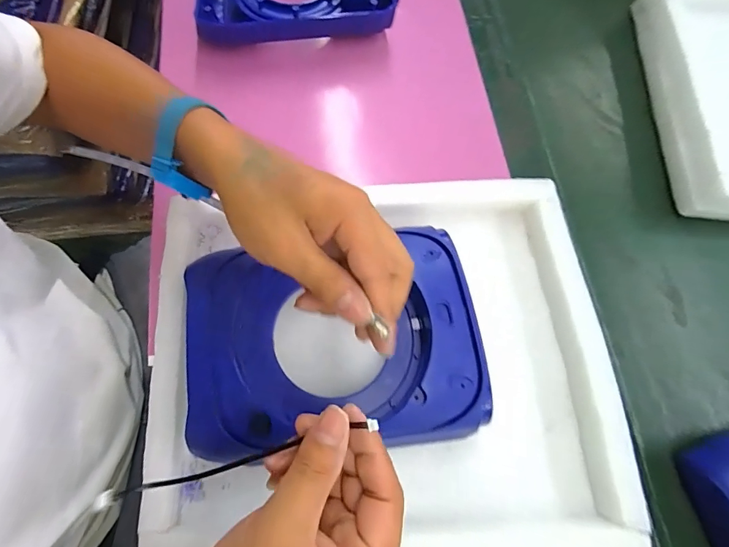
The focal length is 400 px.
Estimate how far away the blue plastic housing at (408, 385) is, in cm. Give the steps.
Endpoints: (185, 344), (483, 346)
Actual size ≈ 23.8 cm
Apparent size = √((483 - 185)² + (346 - 344)²) = 298 px
Depth = focal length · actual size / apparent size = 400 · 23.8 / 298 = 31.9 cm
